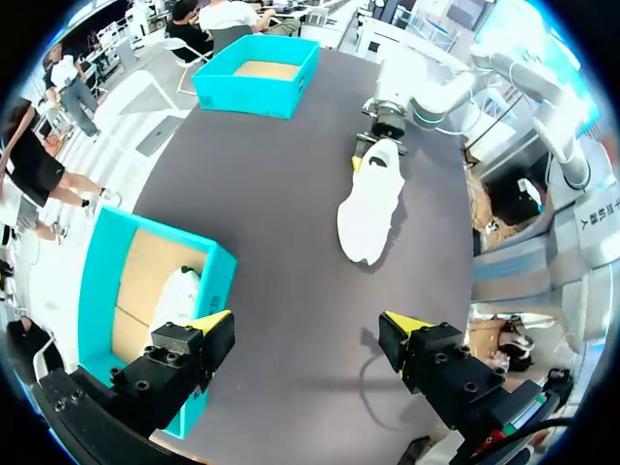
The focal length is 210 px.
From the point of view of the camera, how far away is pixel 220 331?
93 millimetres

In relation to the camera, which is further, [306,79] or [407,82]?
[306,79]

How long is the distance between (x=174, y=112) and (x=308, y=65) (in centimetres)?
94.4

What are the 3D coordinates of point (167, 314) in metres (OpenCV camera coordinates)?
(-0.248, 0.141, 0.275)

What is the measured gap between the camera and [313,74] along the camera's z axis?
626mm

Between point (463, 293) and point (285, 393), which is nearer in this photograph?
point (285, 393)

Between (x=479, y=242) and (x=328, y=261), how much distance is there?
4.027ft

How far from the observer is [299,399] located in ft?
1.091

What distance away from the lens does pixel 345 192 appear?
1.583ft

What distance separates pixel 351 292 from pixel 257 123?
1.658 feet

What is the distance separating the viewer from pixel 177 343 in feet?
0.198

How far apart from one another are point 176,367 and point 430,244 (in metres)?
0.563

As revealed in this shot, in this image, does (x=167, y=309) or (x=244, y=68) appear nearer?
(x=167, y=309)

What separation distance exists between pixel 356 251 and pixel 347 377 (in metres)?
0.278

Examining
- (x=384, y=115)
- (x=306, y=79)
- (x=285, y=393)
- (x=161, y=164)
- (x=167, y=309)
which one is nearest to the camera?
(x=167, y=309)

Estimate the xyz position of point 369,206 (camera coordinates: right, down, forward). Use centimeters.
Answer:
(12.6, -5.5, 41.9)

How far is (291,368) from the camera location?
0.354 metres

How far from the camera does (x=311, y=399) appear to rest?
335 mm

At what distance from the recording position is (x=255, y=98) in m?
0.464

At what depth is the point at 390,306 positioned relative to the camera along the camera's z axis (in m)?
0.418

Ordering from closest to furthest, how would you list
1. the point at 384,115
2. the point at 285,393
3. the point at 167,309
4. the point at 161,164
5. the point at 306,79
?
the point at 167,309, the point at 285,393, the point at 384,115, the point at 161,164, the point at 306,79

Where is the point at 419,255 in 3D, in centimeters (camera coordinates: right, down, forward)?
(27.5, 5.8, 46.4)

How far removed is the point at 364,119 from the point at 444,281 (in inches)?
21.18
